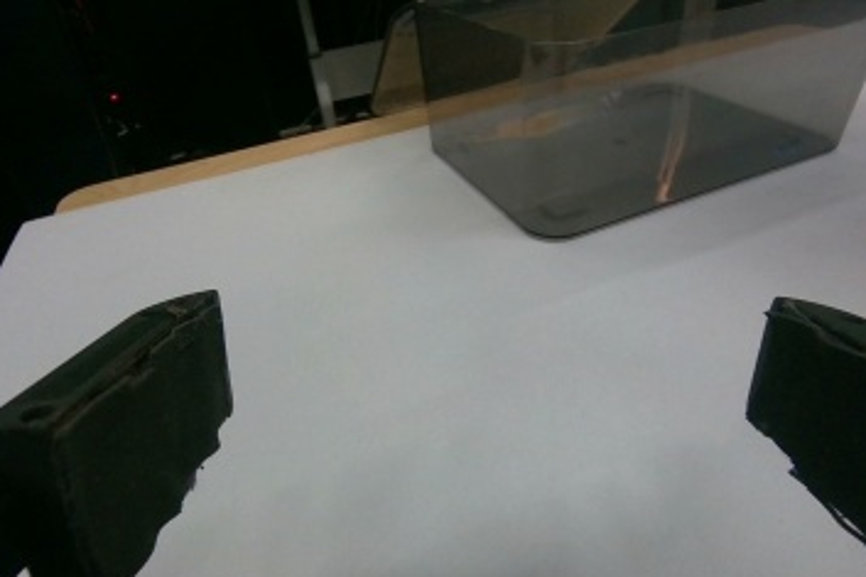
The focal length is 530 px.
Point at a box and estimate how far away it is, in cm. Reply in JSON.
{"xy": [597, 123], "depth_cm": 24.7}
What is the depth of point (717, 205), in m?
0.295
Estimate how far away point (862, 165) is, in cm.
31.3
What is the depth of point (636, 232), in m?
0.281
